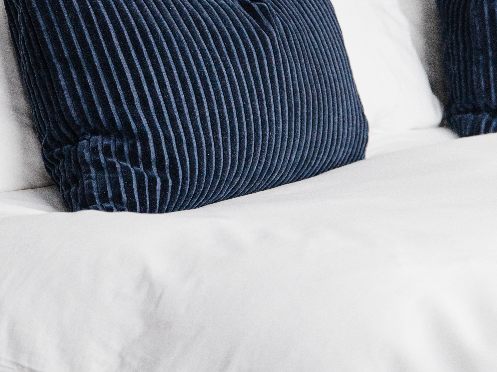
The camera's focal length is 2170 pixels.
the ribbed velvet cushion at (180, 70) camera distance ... 2.88 m
